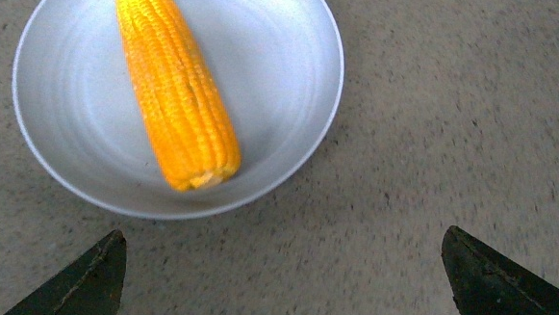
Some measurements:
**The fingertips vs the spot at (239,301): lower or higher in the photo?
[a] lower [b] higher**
b

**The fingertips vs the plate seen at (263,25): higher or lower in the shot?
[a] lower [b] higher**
a

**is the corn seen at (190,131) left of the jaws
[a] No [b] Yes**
b

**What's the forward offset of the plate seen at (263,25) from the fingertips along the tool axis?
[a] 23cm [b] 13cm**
a

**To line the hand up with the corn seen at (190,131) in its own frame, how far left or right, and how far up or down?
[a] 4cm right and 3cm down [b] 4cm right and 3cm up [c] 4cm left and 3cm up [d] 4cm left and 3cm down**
d

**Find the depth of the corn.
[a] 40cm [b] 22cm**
b

